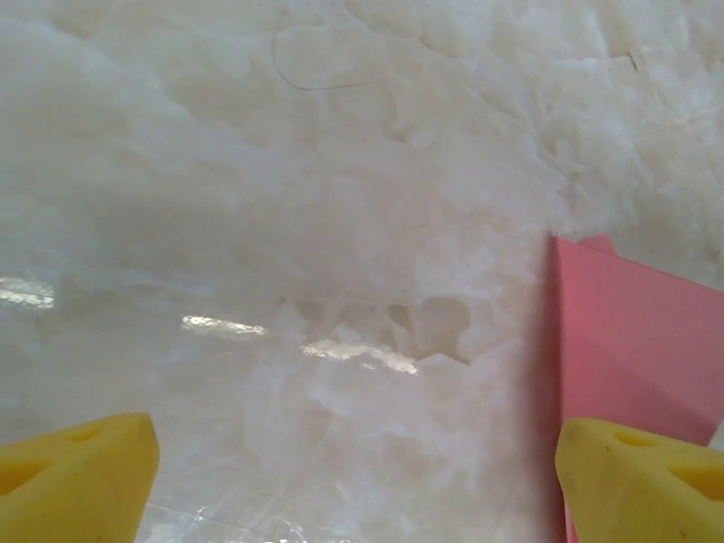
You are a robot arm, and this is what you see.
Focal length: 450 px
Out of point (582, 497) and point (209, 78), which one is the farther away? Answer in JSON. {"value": "point (209, 78)"}
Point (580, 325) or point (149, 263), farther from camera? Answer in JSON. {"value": "point (580, 325)"}
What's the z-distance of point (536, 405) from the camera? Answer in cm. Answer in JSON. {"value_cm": 20.2}
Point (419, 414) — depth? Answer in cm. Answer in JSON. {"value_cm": 17.4}
